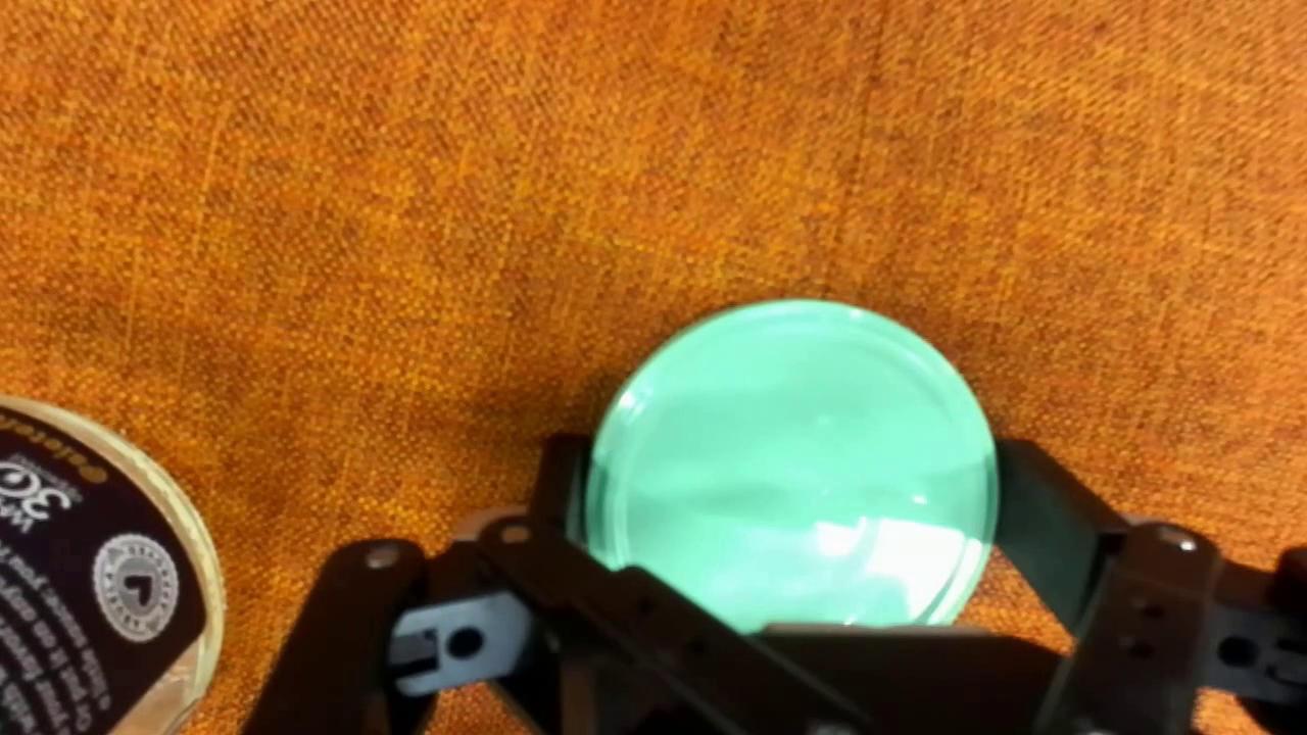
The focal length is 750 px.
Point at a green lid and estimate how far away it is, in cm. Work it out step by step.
Location: (791, 491)
Endpoints: (591, 473), (994, 456)
Span in pixels = √((994 − 591)² + (473 − 456)²) = 403 px
Physical span ≈ 8.1 cm
Distance from the camera = focal length × physical span / span in pixels = 750 × 8.1 / 403 = 15.1 cm
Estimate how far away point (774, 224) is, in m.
0.15
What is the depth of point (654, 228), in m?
0.15
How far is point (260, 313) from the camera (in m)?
0.15
